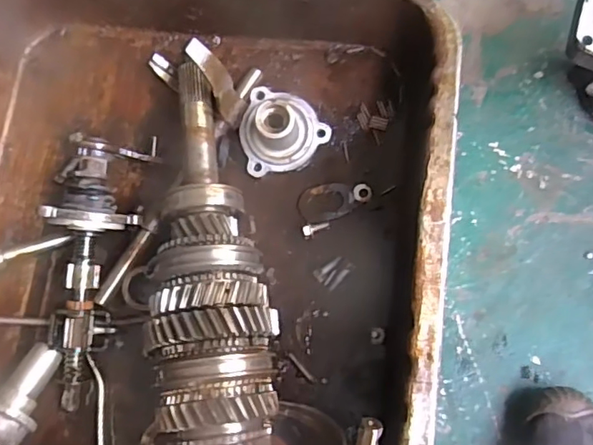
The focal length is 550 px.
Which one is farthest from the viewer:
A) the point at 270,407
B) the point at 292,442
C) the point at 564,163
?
the point at 564,163

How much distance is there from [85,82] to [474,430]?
48.8 cm

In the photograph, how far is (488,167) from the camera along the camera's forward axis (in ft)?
1.71

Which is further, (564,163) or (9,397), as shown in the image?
(564,163)

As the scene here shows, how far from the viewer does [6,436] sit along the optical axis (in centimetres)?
43.3

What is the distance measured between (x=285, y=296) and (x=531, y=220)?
0.24 metres

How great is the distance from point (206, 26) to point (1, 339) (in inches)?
13.71

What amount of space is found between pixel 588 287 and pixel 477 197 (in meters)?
0.13

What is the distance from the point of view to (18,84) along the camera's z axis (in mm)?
551

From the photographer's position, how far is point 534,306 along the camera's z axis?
48.9 cm

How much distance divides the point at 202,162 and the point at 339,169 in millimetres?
127

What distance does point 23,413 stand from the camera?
451 millimetres

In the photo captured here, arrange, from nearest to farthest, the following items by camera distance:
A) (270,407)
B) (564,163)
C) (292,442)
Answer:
(270,407) < (292,442) < (564,163)

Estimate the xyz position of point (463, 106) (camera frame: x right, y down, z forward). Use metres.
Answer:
(0.167, -0.115, 0.541)

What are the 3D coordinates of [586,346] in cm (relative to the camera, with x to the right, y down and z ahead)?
(25.7, 11.0, 47.6)

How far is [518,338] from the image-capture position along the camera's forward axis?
1.589 ft

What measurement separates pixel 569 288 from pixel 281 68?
34.0 cm

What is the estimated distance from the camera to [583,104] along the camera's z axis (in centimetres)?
52.4

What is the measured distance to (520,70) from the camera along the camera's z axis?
0.54 meters

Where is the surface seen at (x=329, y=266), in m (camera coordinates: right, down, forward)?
(0.030, 0.039, 0.487)

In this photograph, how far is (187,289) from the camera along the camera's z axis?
1.356 feet

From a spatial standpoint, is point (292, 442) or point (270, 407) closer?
point (270, 407)

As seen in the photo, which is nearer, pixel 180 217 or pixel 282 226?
pixel 180 217
